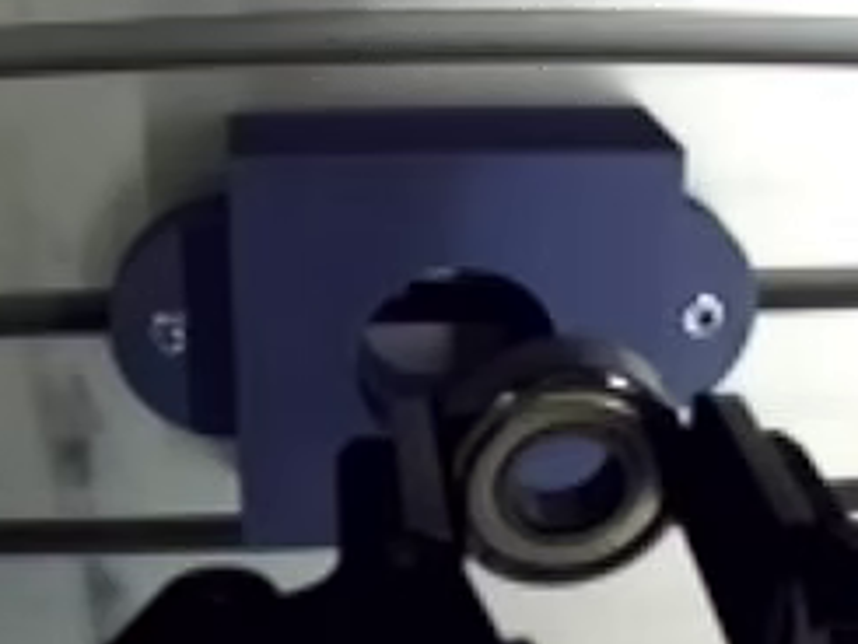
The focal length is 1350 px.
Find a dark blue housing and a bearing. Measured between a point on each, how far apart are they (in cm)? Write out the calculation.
Dark blue housing: pixel (460, 243), depth ≈ 21.9 cm
Bearing: pixel (562, 467), depth ≈ 18.3 cm
Offset across the image ≈ 3.4 cm
Depth offset = 21.9 - 18.3 = 3.6 cm
Total distance = √(offset across the image² + depth offset²) = √(3.4² + 3.6²) = 5.0 cm
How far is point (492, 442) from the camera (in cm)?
17.3
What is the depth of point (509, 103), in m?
0.233
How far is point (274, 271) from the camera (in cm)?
21.9
